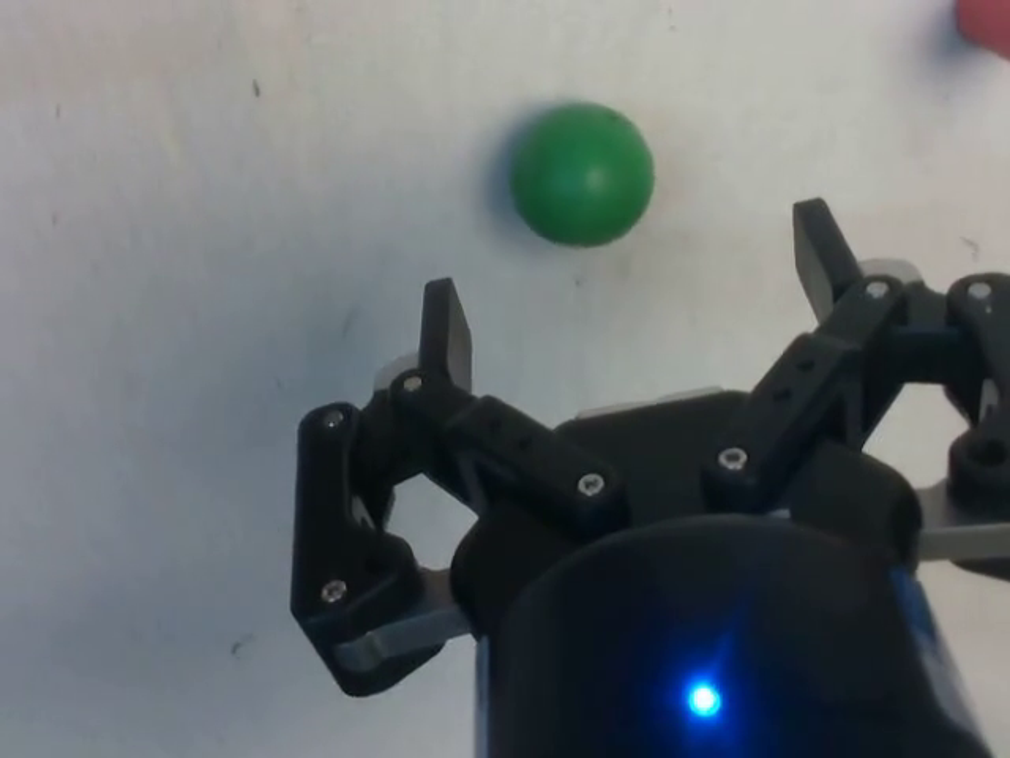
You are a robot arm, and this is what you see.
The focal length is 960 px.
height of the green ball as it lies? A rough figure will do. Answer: Roughly 40 mm.
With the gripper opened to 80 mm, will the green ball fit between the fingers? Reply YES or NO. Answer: YES.
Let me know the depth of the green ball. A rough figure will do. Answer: Roughly 275 mm.
